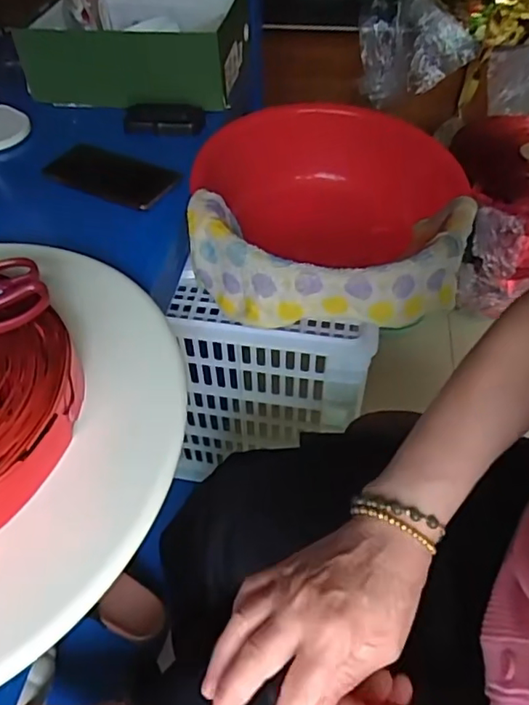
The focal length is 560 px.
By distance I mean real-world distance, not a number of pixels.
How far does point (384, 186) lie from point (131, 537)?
23.42 inches

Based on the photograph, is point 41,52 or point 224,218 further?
point 41,52

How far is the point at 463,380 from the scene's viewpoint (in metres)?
0.38

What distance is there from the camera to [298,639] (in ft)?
1.05

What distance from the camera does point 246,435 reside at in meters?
0.85

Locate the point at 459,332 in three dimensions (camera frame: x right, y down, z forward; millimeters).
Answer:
(442, -49, 1281)

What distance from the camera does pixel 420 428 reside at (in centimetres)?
38.2

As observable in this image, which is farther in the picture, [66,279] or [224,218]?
[224,218]

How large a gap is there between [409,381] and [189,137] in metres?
0.77

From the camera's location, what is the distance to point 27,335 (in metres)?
0.44

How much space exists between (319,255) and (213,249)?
0.21 meters

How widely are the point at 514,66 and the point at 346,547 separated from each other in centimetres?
135.4

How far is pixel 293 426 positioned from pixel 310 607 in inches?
19.03

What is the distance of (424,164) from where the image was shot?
760 millimetres

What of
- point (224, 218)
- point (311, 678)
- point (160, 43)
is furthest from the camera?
point (160, 43)

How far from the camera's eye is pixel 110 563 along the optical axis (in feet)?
1.22

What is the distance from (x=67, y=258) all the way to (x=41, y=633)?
1.101 feet

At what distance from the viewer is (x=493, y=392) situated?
377mm

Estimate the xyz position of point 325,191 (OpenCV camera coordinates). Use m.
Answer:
(0.086, -0.231, 0.781)

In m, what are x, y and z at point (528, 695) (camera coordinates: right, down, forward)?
(0.128, 0.166, 0.291)

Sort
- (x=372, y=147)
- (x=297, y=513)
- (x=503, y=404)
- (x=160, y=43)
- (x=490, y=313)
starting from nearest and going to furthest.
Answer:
1. (x=503, y=404)
2. (x=297, y=513)
3. (x=160, y=43)
4. (x=372, y=147)
5. (x=490, y=313)

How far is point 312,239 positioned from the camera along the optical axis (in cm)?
76.1

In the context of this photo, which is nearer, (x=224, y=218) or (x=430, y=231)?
(x=224, y=218)
